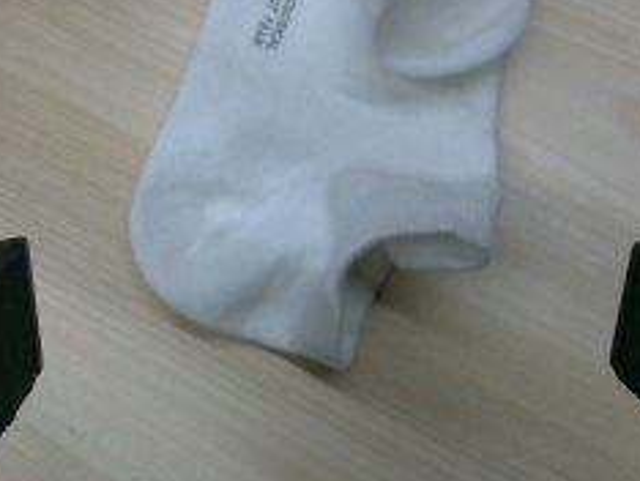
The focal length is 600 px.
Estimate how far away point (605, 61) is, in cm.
15.6
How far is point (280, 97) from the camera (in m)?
0.164
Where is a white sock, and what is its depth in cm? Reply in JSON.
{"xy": [337, 154], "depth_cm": 15.9}
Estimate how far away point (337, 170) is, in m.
0.158
